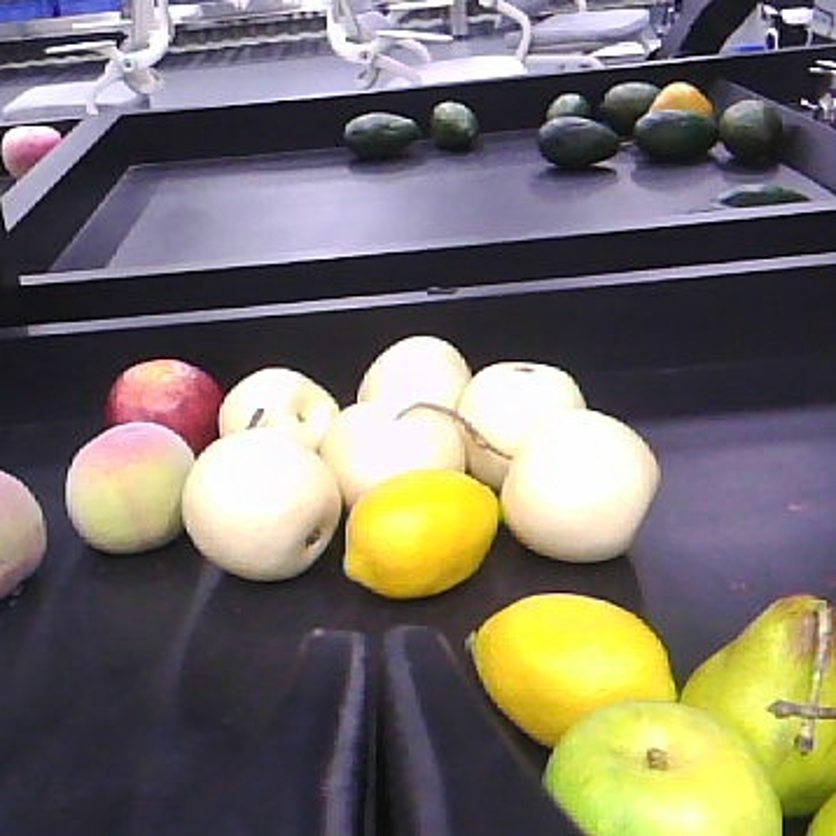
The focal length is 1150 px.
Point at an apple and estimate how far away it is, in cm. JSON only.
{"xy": [664, 785], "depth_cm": 38.2}
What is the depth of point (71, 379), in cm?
85.5
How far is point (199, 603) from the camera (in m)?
0.631
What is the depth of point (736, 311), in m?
0.832
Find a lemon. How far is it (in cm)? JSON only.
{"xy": [421, 533], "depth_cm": 58.7}
